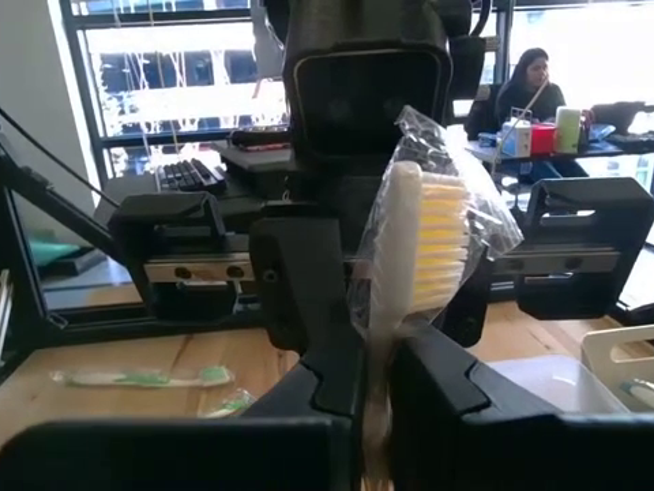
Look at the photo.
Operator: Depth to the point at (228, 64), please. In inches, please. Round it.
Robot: 129 inches
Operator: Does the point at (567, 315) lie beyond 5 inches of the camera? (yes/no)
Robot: Yes
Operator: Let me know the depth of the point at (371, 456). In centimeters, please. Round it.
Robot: 9 centimeters
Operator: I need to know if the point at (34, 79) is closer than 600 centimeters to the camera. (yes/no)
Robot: Yes
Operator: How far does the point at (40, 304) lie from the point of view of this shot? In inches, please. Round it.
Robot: 21 inches
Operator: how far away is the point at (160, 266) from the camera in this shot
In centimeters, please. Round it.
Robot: 17 centimeters
